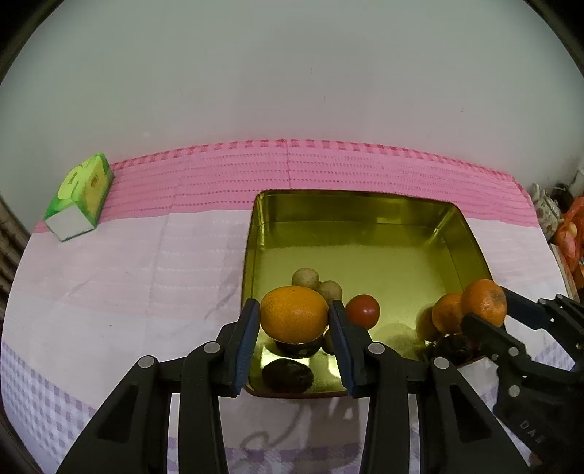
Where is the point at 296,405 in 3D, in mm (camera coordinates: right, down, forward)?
(4, 126, 147)

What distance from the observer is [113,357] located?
0.150 metres

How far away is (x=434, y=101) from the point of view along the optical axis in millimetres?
267

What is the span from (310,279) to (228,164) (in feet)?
0.730

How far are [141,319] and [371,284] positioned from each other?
0.759 feet

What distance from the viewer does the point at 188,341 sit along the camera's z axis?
0.172 meters

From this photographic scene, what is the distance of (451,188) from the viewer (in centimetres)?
30.7

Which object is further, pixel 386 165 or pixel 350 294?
pixel 386 165

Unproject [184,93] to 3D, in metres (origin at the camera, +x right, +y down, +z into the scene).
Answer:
(-0.165, -0.239, 0.258)

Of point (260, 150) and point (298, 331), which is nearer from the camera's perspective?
point (298, 331)

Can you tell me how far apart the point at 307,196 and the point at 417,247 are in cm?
14.5

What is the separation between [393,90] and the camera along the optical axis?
0.266 meters

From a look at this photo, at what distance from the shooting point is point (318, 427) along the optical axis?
0.444 feet

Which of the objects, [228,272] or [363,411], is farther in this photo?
[228,272]

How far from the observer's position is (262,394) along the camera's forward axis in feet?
0.376

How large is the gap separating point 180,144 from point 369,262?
0.356 meters

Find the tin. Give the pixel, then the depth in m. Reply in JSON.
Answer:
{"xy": [365, 208], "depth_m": 0.233}

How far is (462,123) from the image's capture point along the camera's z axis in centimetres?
29.0
